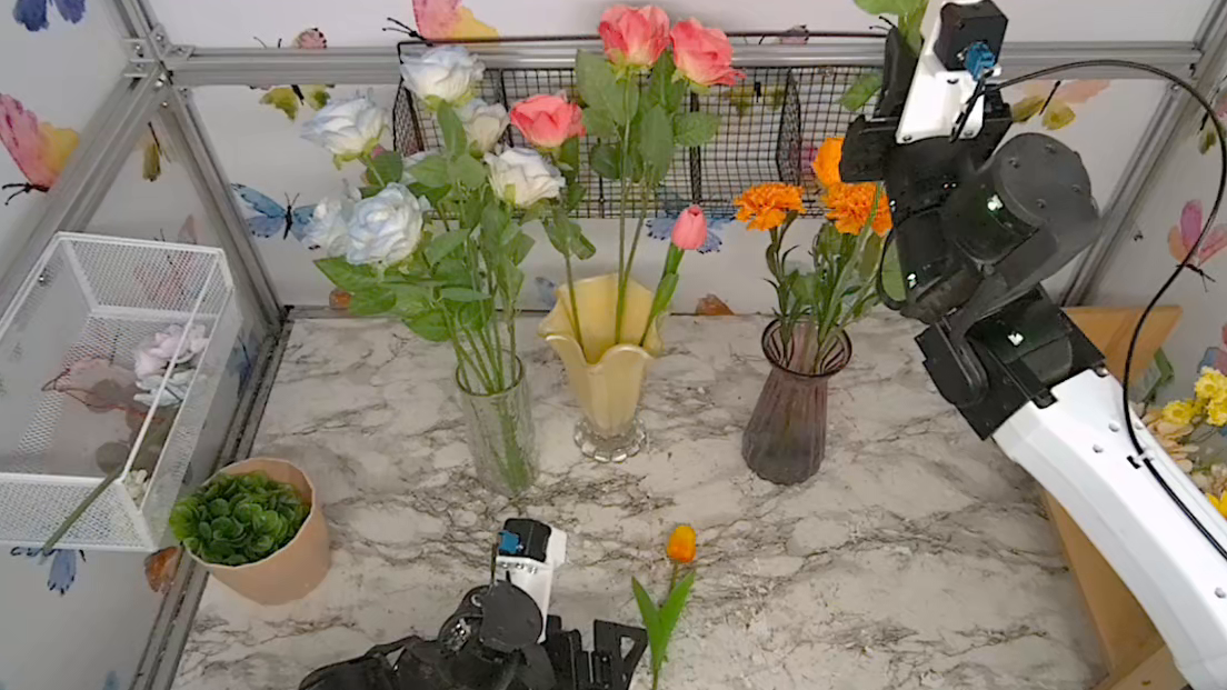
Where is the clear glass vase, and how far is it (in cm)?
(500, 432), 97.8 cm
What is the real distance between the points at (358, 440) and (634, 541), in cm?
39.1
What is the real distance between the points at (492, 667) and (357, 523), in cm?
54.3
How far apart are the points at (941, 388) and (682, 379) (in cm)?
64.3
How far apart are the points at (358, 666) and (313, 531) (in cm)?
34.0
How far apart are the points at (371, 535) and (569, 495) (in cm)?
24.3
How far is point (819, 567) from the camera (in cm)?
97.6
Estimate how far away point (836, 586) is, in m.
0.964
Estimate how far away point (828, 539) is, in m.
1.002
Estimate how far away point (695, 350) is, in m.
1.200
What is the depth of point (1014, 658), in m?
0.910
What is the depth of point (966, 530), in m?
1.009
